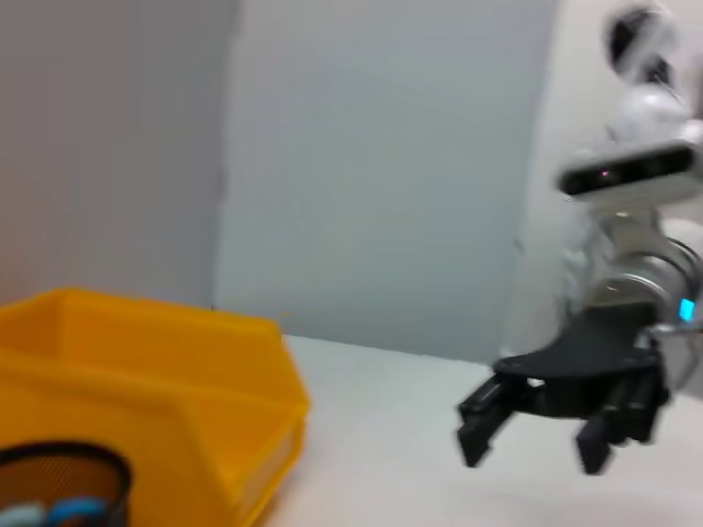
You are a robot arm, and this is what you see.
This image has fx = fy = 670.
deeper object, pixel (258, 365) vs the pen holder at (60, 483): pixel (258, 365)
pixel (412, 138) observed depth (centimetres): 83
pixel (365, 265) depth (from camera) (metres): 0.87
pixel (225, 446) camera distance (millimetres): 506
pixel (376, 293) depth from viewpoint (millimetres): 875
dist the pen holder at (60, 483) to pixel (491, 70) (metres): 0.67
